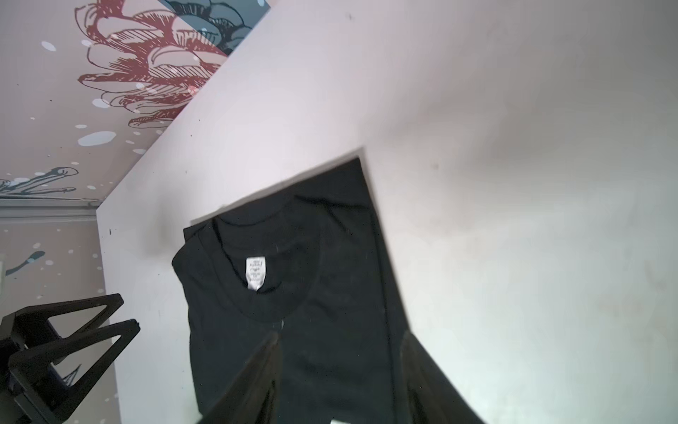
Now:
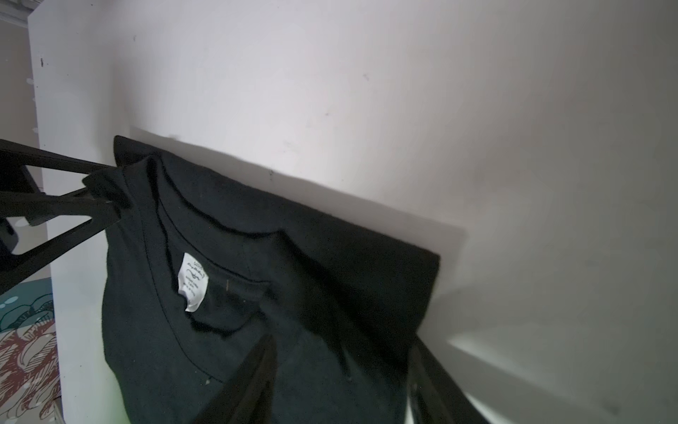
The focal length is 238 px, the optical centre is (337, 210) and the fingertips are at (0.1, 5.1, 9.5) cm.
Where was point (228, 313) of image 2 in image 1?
[282, 265]
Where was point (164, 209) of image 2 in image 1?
[226, 244]
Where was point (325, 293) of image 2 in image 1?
[323, 204]
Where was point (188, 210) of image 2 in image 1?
[243, 228]
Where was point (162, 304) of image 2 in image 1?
[239, 306]
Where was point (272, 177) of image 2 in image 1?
[282, 183]
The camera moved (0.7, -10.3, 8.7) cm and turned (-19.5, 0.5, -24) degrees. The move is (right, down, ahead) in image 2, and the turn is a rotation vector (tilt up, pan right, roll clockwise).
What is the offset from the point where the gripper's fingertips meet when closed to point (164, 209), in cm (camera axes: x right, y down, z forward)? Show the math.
In image 1: (226, 244)
Lens distortion: small
Without the rotation = (226, 244) rotated by (19.5, -0.5, 24) degrees = (232, 113)
Shift in y = 113 - 209 = -96 px
Pixels from centre = 113 - 210 = -97 px
Depth = (focal length × move down - pixels from centre × move ahead) / shift = (238 × (-10.3) - (-97) × 8.7) / (-96) = (-2451.4 - (-843.9)) / (-96) = -1607.5 / (-96) = 16.7 cm
Right of the camera = (x - centre x) × depth / focal length = (164 - 337) × 16.7 / 238 = -12.1 cm
Down from the camera = (y - centre y) × depth / focal length = (209 - 210) × 16.7 / 238 = -0.1 cm
From the fingertips = (right, down, depth) - fingertips = (-12.1, -0.1, 16.7) - (0.1, 5.1, 9.5) = (-12.2, -5.2, 7.2) cm
Between the fingers? no
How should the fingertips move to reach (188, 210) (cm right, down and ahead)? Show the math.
In image 1: (243, 228)
Lens distortion: small
Without the rotation = (243, 228) rotated by (19.5, -0.5, 24) degrees = (253, 104)
Shift in y = 104 - 210 = -106 px
Pixels from centre = 104 - 210 = -106 px
Depth = (focal length × move down - pixels from centre × move ahead) / shift = (238 × (-10.3) - (-106) × 8.7) / (-106) = (-2451.4 - (-922.2)) / (-106) = -1529.2 / (-106) = 14.4 cm
Right of the camera = (x - centre x) × depth / focal length = (188 - 337) × 14.4 / 238 = -9.0 cm
Down from the camera = (y - centre y) × depth / focal length = (210 - 210) × 14.4 / 238 = 0.0 cm
From the fingertips = (right, down, depth) - fingertips = (-9.0, 0.0, 14.4) - (0.1, 5.1, 9.5) = (-9.1, -5.1, 4.9) cm
Between the fingers? no
